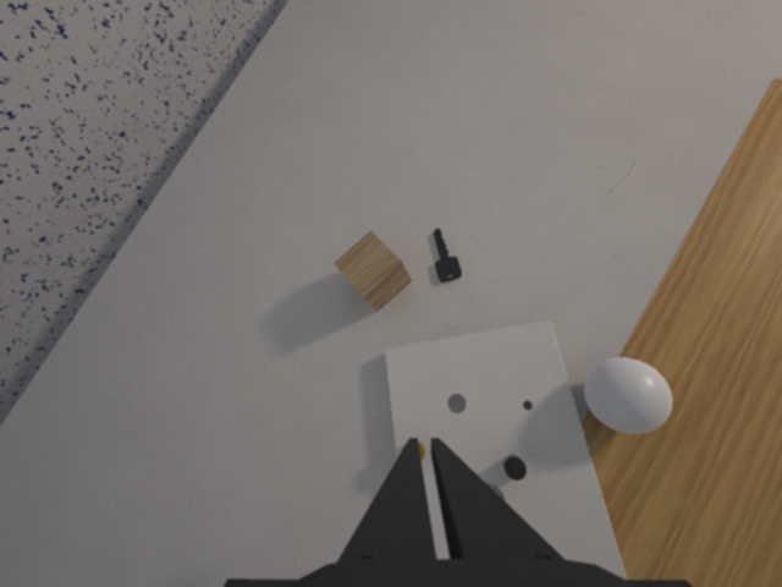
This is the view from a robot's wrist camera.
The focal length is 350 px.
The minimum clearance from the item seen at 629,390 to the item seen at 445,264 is 10.2 cm.
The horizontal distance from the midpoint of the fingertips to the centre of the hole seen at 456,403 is 2.4 cm.
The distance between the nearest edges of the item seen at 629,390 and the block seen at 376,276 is 12.9 cm.
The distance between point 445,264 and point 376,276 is 5.8 cm.
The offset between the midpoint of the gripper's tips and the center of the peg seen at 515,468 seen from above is 4.4 cm.
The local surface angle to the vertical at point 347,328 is 90 degrees.
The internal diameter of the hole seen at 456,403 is 1.2 cm.
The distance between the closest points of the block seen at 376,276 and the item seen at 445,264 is 1.9 cm.
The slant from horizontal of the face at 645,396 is 9 degrees.
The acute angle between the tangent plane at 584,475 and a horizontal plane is 0 degrees.
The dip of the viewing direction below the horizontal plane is 66 degrees.
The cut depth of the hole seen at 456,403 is 0.9 cm.
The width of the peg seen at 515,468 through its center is 1.1 cm.
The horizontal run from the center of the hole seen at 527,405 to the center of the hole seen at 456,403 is 4.2 cm.
